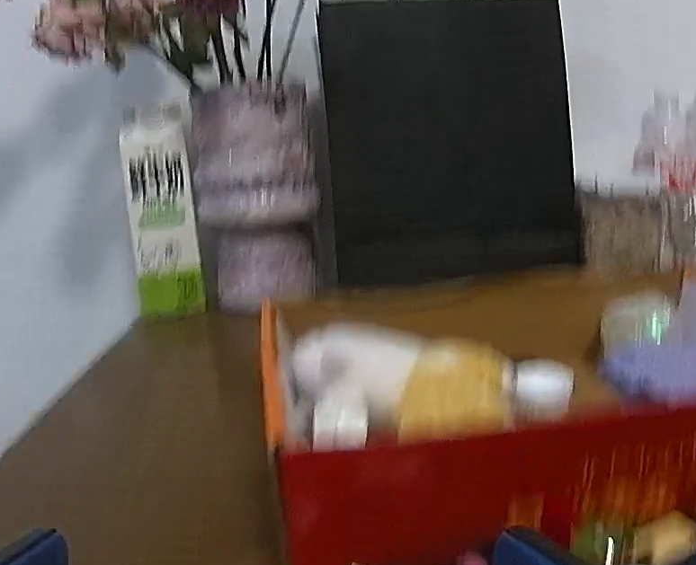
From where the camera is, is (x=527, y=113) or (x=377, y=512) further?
(x=527, y=113)

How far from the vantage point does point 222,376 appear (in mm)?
526

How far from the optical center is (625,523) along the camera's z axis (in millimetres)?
262

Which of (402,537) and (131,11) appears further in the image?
(131,11)

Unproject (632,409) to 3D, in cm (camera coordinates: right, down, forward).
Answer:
(11.4, 4.7, 24.8)

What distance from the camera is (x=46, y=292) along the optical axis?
839mm

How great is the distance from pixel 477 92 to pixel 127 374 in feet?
1.446

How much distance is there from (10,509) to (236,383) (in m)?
0.215

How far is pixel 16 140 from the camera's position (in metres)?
0.796

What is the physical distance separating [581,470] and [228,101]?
53.1 cm

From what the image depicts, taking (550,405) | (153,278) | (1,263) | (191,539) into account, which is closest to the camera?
(191,539)

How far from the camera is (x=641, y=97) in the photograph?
2.515 feet

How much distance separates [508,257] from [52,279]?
578mm

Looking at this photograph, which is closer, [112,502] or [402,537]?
[402,537]

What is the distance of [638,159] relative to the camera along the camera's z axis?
77.7cm

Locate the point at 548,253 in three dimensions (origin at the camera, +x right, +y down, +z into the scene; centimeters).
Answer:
(21.3, -3.4, 69.4)

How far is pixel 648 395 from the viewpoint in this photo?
0.313 metres

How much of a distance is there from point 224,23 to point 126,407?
1.277 feet

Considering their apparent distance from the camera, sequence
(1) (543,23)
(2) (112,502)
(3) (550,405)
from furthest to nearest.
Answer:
(1) (543,23), (3) (550,405), (2) (112,502)

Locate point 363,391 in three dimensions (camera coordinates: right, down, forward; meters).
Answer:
(0.008, 0.055, 0.339)

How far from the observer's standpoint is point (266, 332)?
0.376 m

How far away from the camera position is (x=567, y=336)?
0.485 m

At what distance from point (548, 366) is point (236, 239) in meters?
0.364
